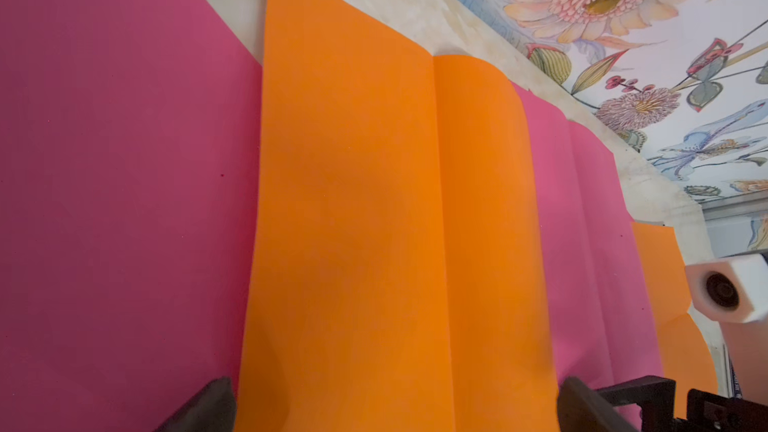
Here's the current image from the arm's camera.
Prompt: Tell me the distance between the camera and the orange sheet located at column 396, row 414. I need it in inches. Roughly is fine. Answer in a sentence.
Response: The orange sheet located at column 396, row 414 has a depth from the camera of 5 in.

Prompt: Say the move that gets the fingers lined up with the back pink sheet located at column 88, row 80. I need it in inches. Roughly is fine. Answer in a sentence.
Response: In its own frame, the gripper should go toward the back pink sheet located at column 88, row 80 by 4 in to the left and 3 in up.

Prompt: what depth is the back pink sheet located at column 88, row 80 at
I need it in inches. Roughly is fine. Answer in a sentence.
Response: The distance from the camera to the back pink sheet located at column 88, row 80 comes out to 4 in.

